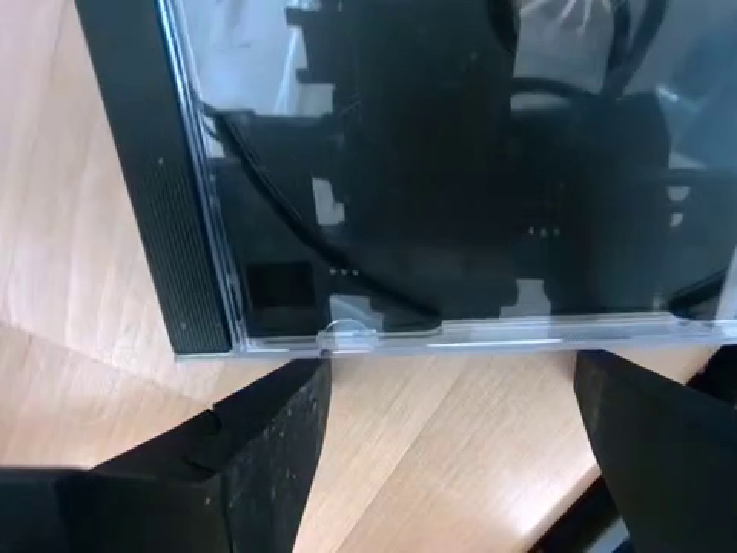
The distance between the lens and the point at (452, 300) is four inches.
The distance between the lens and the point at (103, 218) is four inches.
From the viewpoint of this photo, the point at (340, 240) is four inches away.
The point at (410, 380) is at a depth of four inches.
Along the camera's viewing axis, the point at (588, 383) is four inches out.
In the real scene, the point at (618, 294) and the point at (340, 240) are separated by two inches, point to point.
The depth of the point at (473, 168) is three inches.
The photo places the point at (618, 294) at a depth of four inches.
